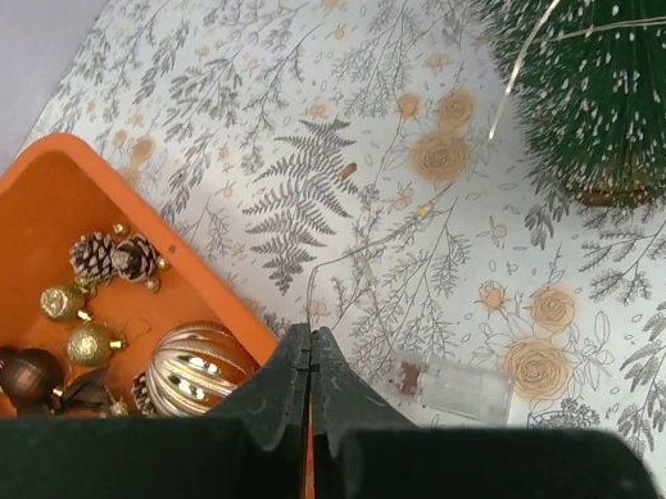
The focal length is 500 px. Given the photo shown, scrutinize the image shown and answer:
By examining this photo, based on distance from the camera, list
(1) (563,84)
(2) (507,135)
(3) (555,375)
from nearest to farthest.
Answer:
(1) (563,84)
(3) (555,375)
(2) (507,135)

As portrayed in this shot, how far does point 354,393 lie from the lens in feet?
0.298

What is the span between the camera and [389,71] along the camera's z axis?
435 mm

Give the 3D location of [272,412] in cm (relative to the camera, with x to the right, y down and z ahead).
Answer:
(-1.0, 2.7, 8.0)

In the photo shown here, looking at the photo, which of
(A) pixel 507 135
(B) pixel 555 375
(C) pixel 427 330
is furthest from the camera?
(A) pixel 507 135

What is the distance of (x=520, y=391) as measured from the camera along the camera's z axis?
1.064ft

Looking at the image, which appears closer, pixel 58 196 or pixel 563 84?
pixel 563 84

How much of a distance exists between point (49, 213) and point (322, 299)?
25.3cm

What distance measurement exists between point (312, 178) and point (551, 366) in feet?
0.765

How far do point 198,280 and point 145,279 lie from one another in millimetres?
151

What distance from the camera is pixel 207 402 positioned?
323 millimetres

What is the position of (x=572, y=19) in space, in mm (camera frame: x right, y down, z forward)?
(99, -95, 213)

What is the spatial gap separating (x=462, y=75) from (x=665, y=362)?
0.831 ft

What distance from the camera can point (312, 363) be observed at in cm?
10.9

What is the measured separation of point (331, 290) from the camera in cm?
39.1

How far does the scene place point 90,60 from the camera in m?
0.582

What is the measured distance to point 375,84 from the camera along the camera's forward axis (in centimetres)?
43.6

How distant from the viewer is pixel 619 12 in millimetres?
207

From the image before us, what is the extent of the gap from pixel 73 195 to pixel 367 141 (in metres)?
0.260

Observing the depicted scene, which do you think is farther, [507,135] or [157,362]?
[507,135]

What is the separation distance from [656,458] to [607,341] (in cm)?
7.1

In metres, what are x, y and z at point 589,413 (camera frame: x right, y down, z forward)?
(0.158, 0.102, 0.308)

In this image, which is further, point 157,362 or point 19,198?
point 19,198
